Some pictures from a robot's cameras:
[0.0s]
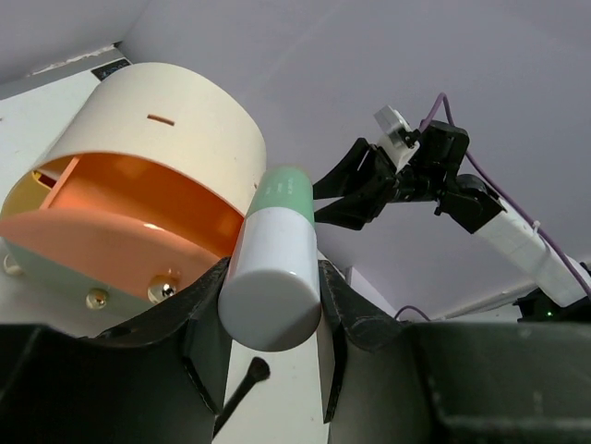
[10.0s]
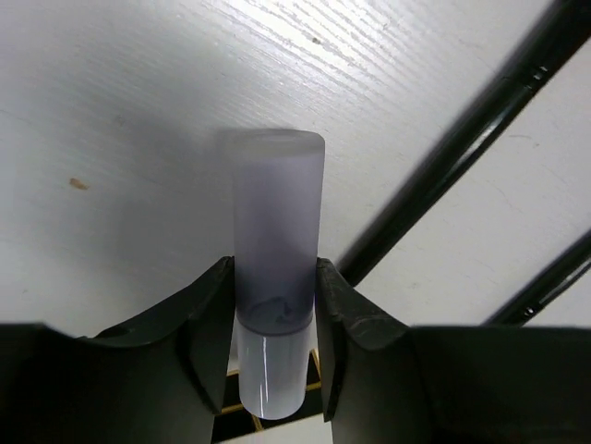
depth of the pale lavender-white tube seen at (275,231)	4.8 inches.
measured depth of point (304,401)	7.0 inches.
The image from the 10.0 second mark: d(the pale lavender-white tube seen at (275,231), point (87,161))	2.9 inches.
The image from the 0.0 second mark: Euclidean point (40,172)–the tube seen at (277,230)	9.8 inches.
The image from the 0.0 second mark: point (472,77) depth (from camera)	25.4 inches.
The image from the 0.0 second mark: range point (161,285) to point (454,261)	33.2 inches.
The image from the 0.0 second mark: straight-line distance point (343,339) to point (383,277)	38.2 inches.
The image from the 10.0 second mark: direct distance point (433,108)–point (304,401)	5.8 inches.
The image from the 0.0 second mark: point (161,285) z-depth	10.4 inches.
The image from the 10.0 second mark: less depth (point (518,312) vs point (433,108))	Point (433,108).
